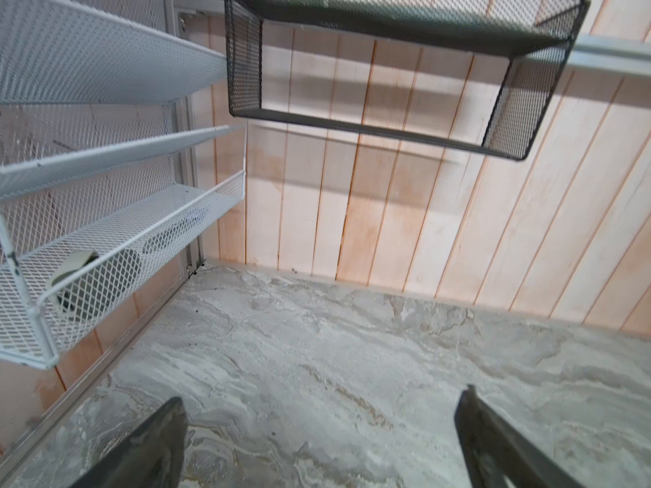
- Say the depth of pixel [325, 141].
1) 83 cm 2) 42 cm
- 2)
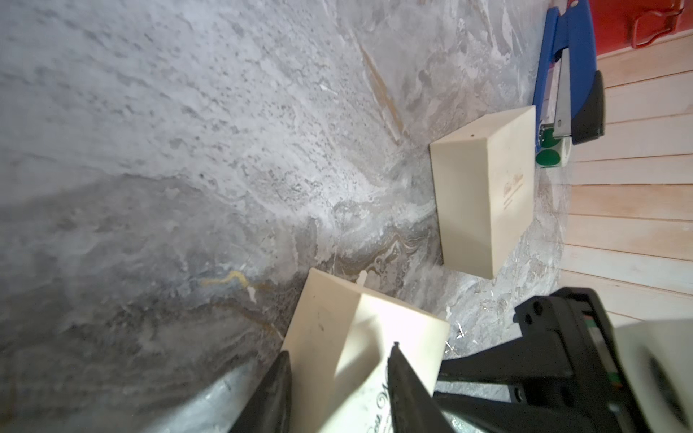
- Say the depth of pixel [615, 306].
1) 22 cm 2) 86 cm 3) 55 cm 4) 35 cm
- 3)
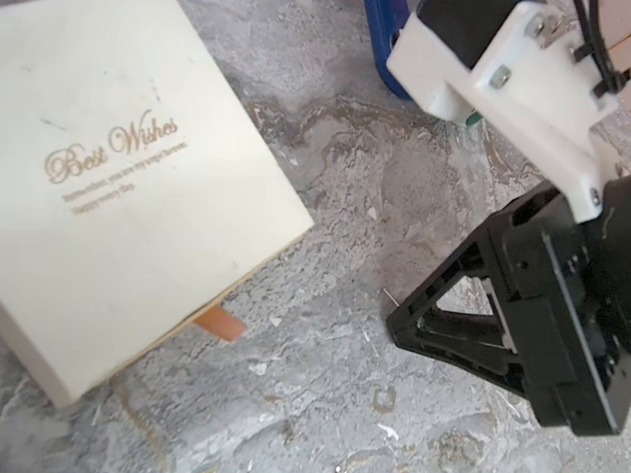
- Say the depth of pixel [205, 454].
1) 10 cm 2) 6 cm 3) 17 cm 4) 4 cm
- 3)
